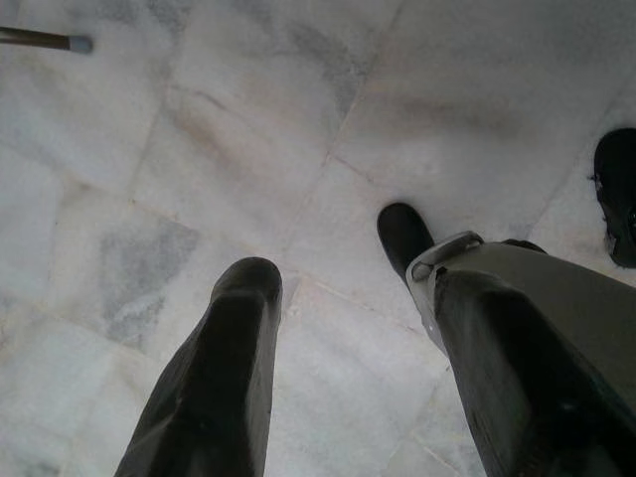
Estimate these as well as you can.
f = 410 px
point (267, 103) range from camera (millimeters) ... 618
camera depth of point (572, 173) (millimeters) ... 575
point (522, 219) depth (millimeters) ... 595
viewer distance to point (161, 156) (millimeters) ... 654
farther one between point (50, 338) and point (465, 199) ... point (50, 338)
